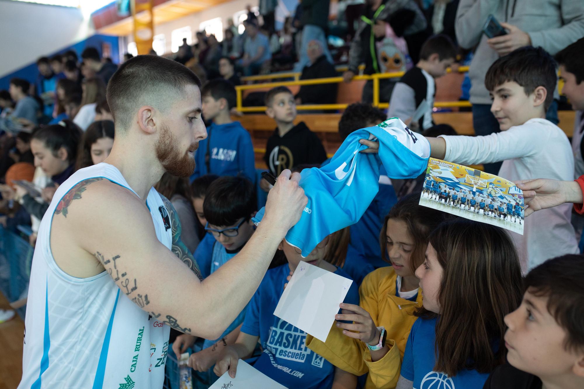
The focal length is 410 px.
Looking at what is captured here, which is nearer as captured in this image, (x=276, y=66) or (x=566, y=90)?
(x=566, y=90)

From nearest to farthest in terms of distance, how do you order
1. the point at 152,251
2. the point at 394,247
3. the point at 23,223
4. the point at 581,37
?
the point at 152,251, the point at 394,247, the point at 581,37, the point at 23,223

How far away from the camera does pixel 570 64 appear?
223 centimetres

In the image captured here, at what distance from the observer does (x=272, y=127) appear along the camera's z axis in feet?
22.7

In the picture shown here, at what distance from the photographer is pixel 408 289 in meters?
1.75

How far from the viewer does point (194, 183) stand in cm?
280

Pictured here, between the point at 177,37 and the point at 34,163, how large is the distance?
17160mm

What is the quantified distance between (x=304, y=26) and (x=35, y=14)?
15243mm

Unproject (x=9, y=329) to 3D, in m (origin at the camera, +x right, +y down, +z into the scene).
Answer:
(-2.54, 1.22, 3.73)

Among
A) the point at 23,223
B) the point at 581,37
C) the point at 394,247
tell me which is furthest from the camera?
the point at 23,223

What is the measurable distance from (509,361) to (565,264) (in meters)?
0.27

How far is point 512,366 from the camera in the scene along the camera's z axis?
1.14 meters

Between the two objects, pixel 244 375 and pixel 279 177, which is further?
pixel 244 375

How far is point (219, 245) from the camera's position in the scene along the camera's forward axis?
2.50m

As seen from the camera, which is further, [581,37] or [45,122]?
[45,122]

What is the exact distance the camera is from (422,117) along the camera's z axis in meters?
3.52

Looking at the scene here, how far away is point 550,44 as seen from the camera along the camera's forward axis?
2.31 metres

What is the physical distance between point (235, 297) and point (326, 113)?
18.5 feet

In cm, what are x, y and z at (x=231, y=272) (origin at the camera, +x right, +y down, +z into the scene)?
(-17, 22, 118)

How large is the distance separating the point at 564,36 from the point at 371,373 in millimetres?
2148

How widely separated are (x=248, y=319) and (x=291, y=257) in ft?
1.21

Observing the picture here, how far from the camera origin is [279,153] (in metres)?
3.88

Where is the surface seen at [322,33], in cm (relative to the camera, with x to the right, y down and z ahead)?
(49, -260, 666)
